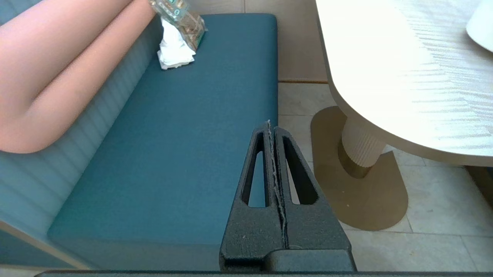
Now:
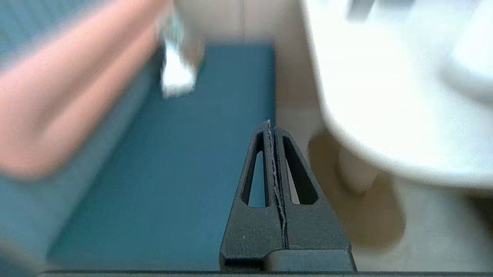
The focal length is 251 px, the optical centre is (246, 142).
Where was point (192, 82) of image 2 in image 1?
[191, 55]
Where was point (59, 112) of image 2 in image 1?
[48, 85]
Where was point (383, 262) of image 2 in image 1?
[386, 237]
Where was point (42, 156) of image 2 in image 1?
[33, 132]
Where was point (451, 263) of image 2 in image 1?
[454, 238]
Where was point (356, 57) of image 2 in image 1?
[367, 20]
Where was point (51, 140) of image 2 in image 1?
[42, 115]
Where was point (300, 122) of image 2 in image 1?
[303, 98]
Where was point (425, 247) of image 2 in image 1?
[429, 222]
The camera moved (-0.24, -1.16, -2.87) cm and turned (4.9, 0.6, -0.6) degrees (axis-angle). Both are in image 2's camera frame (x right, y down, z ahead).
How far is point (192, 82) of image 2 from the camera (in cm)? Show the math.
In image 1: (191, 55)
Lens distortion: small
Without the rotation = (191, 55) rotated by (-4.9, -0.6, 0.6) degrees = (190, 78)
Shift in y = 78 − 82 = -4 px, too small to triangulate
Depth ≈ 104.5 cm
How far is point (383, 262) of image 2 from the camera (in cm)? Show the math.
In image 1: (386, 237)
Lens distortion: small
Without the rotation = (386, 237) rotated by (-4.9, -0.6, 0.6) degrees = (387, 263)
Shift in x = 387 − 383 = 4 px, too small to triangulate
Depth ≈ 100.8 cm
